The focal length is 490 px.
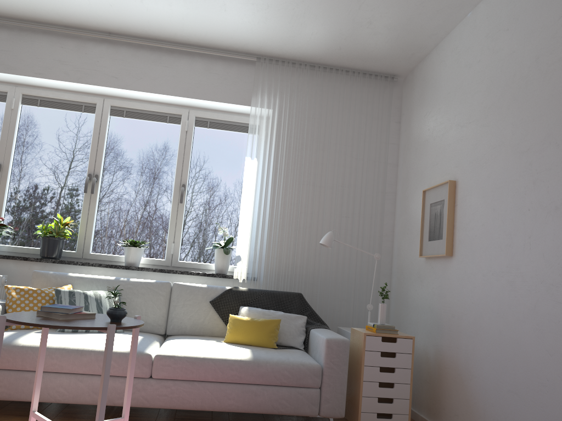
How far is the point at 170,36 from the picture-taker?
13.6ft

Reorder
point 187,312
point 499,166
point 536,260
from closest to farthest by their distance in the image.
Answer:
point 536,260, point 499,166, point 187,312

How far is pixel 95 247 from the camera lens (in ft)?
14.1

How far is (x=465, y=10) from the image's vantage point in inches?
133

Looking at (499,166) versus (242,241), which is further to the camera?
(242,241)

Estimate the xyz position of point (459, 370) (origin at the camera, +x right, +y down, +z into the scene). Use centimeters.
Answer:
(112, 95, 306)

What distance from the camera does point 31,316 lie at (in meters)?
2.23

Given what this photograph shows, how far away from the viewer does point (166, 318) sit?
3711 millimetres

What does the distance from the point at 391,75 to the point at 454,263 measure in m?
2.03

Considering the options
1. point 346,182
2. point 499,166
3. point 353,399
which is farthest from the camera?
point 346,182

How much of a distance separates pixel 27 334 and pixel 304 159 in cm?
253

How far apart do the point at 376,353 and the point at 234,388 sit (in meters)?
0.94

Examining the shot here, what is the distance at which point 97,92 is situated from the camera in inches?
171

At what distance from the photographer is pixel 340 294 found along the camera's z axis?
4.20m

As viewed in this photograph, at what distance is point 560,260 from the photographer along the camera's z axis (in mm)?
2271

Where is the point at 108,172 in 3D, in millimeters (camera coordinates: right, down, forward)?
(-1546, -419, 4372)

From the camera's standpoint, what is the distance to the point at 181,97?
14.0 feet

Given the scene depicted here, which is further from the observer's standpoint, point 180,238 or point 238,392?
point 180,238

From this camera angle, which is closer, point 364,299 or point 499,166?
point 499,166

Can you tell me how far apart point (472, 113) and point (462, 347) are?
152cm

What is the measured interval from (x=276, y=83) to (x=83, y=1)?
166 centimetres

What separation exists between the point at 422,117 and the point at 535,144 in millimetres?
1574

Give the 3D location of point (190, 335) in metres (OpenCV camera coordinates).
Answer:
(-0.69, 0.88, 3.68)
